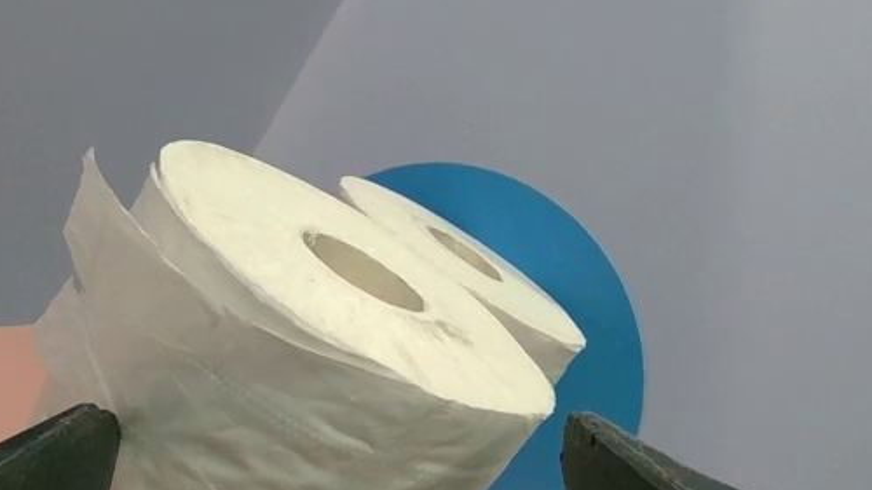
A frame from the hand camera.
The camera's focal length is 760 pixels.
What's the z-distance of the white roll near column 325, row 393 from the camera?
13 cm.
